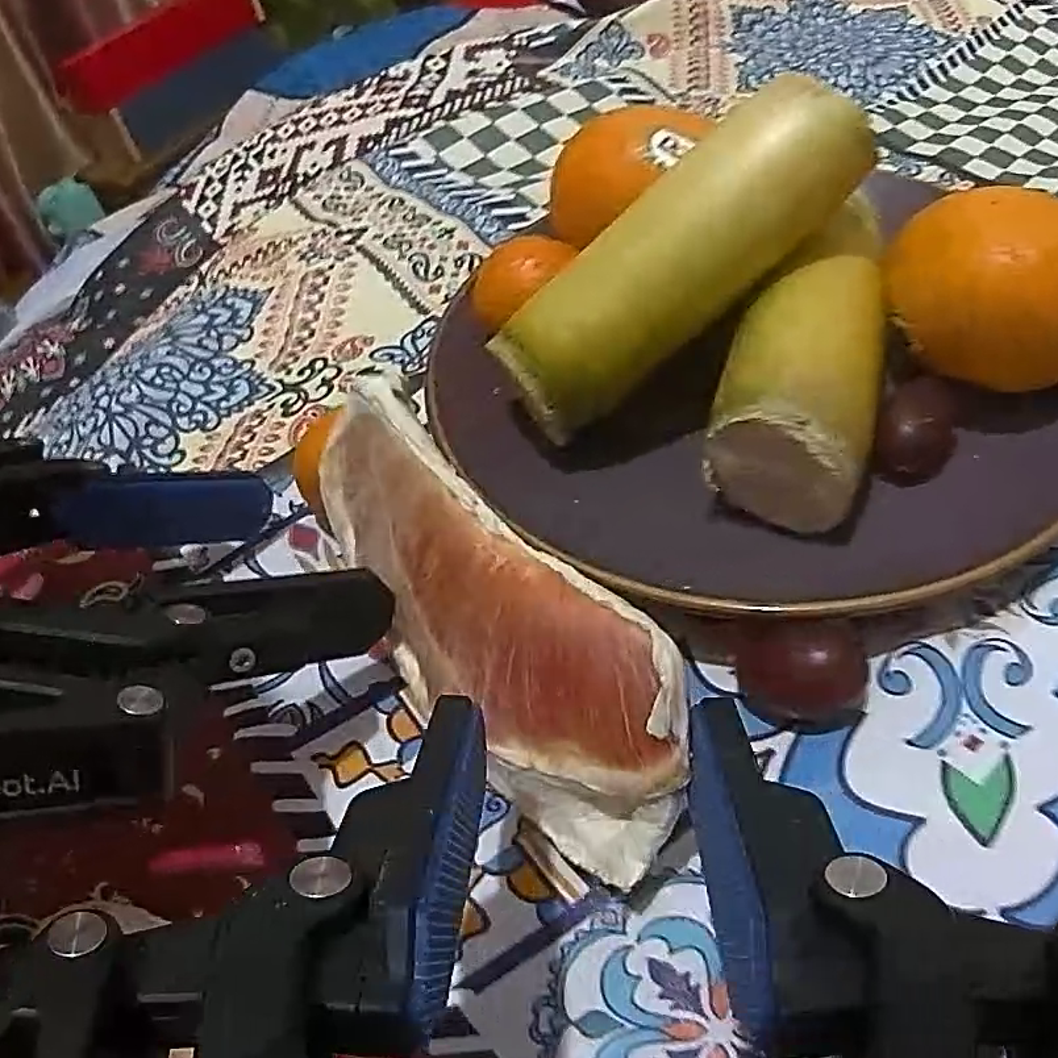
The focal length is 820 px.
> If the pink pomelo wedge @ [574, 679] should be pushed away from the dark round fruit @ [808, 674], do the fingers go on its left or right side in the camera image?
right
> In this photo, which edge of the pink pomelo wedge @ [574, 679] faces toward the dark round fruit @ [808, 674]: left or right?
right
